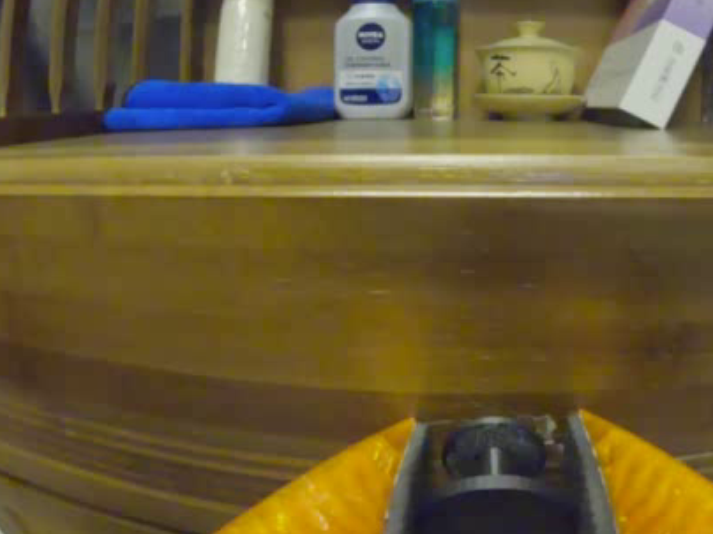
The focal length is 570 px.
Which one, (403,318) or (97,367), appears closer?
(403,318)

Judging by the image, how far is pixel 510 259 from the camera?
0.125 metres

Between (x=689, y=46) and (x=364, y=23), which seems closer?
(x=689, y=46)

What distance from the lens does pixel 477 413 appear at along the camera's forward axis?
14.1cm

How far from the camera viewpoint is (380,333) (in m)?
0.138

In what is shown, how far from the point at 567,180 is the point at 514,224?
1.7 cm

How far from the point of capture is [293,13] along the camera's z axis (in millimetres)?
464

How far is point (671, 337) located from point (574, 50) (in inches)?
12.60

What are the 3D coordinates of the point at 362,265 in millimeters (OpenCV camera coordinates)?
(1, 0, 133)

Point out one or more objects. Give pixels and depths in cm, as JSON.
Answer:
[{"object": "white spray bottle", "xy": [246, 13], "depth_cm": 42.4}, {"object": "folded blue cloth", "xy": [207, 104], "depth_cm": 35.4}, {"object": "saucer", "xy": [530, 108], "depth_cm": 37.2}, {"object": "white pump bottle", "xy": [373, 51], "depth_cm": 41.6}]

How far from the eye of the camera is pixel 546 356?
0.131 meters

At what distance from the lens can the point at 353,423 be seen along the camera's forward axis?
0.490ft

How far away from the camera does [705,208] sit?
111 millimetres

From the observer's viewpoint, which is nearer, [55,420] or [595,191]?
[595,191]

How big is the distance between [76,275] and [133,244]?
0.089 feet

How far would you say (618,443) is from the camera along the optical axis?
118 mm

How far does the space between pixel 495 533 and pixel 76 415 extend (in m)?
0.146

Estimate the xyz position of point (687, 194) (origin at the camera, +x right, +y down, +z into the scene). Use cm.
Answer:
(7.3, -1.8, 11.1)
